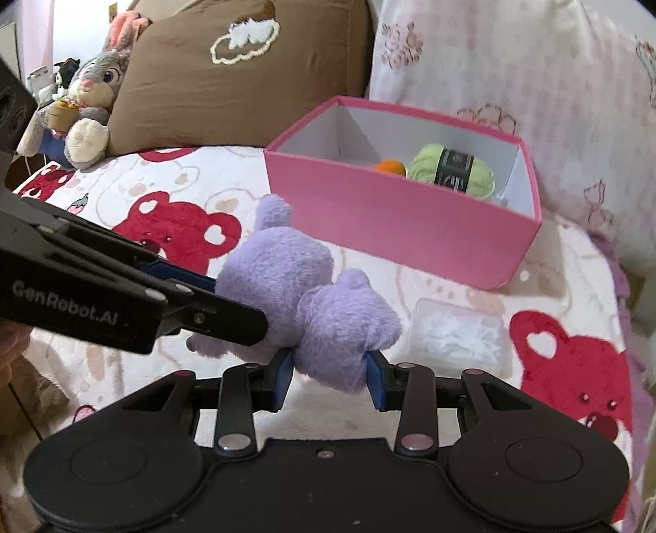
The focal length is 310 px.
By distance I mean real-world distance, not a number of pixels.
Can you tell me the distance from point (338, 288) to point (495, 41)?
0.41m

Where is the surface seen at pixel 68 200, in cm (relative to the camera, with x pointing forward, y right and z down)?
(47.9, -55.3, -15.1)

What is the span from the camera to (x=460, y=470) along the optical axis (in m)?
0.04

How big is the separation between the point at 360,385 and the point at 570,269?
1.179 ft

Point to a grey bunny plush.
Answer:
(90,91)

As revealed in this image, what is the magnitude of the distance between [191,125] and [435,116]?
436 millimetres

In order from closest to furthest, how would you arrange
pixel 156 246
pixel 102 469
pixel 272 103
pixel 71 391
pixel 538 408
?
pixel 102 469
pixel 538 408
pixel 71 391
pixel 156 246
pixel 272 103

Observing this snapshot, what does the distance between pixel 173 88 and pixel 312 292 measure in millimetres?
580

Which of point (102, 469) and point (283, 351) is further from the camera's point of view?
point (283, 351)

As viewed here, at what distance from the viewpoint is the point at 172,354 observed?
262mm

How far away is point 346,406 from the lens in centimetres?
22.9

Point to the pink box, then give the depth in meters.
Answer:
(392, 228), 0.303 meters

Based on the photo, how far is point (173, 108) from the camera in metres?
0.50

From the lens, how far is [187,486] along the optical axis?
0.04 m

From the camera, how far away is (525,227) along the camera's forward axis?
0.756ft

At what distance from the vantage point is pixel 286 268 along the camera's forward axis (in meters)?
0.14

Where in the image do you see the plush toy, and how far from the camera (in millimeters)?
(285, 269), 137 millimeters

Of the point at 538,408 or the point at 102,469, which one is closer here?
the point at 102,469

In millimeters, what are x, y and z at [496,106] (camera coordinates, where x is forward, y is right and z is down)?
(345, 235, -226)

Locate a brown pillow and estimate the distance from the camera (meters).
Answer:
(244,79), 0.435 meters

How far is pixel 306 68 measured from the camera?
1.313ft

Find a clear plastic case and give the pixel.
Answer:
[455, 336]

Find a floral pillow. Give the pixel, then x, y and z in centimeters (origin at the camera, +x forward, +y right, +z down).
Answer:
(513, 66), at (29.8, 25.0, -27.4)
